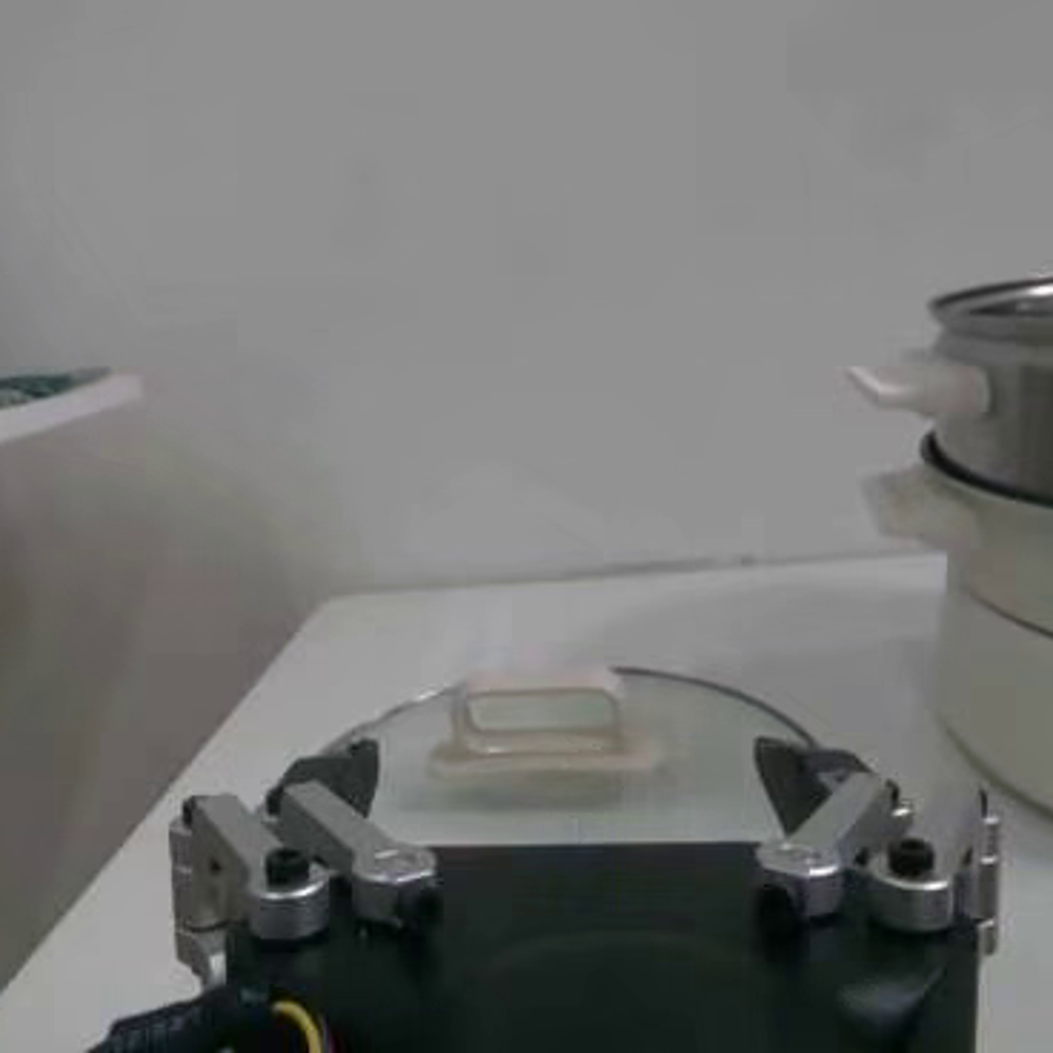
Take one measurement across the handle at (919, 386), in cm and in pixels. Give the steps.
True span ≈ 5.8 cm
Edges: (854, 386), (988, 386)
Span in the image = 988 - 854 = 134 px
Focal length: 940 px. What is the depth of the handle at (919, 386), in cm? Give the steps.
Distance from the camera = focal length * true span / span in the image = 940 * 5.8 / 134 = 40.7 cm
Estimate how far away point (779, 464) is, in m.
0.754
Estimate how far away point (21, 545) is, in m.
0.858
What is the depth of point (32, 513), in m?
0.848
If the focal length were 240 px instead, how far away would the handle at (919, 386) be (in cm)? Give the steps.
Distance from the camera = focal length * true span / span in the image = 240 * 5.8 / 134 = 10.4 cm
